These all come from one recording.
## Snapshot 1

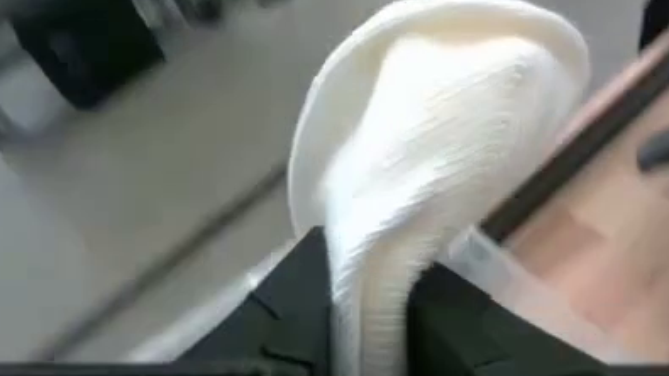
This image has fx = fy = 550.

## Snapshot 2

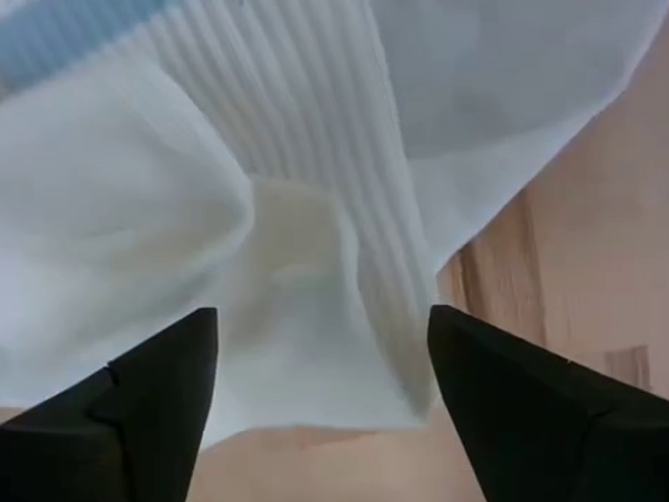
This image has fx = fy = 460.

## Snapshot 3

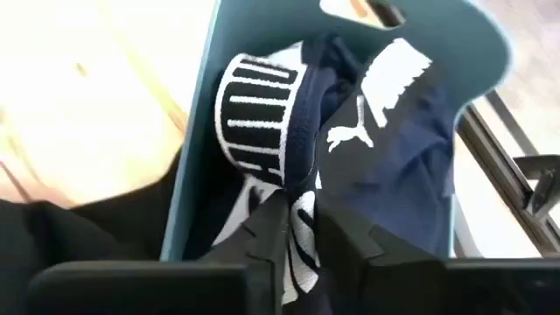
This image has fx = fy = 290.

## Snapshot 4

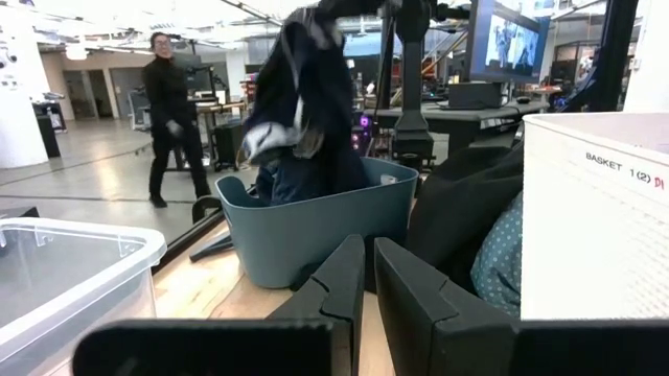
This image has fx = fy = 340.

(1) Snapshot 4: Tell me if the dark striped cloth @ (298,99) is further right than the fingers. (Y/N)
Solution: N
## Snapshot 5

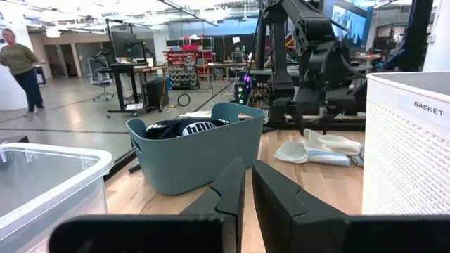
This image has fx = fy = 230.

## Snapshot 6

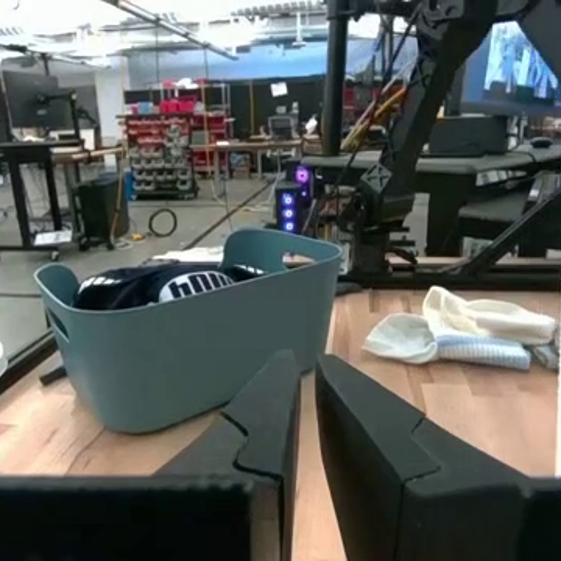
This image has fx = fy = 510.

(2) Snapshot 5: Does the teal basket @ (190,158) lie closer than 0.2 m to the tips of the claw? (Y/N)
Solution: N
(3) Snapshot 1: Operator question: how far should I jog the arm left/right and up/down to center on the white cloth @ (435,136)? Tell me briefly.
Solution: Roughly 0.011 m right and 0.028 m up.
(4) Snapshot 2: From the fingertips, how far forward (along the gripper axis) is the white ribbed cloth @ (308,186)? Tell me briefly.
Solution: 0.035 m.
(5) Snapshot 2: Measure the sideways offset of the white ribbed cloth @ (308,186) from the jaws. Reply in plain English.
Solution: 0.006 m left to line up with the white ribbed cloth @ (308,186).
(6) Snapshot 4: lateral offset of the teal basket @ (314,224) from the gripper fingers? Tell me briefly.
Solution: Something like 0.036 m left.
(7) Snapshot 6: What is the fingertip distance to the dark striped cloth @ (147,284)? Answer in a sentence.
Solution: The fingertips are 0.342 m from the dark striped cloth @ (147,284).
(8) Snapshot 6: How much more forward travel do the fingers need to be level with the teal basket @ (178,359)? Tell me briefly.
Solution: Around 0.221 m to go.
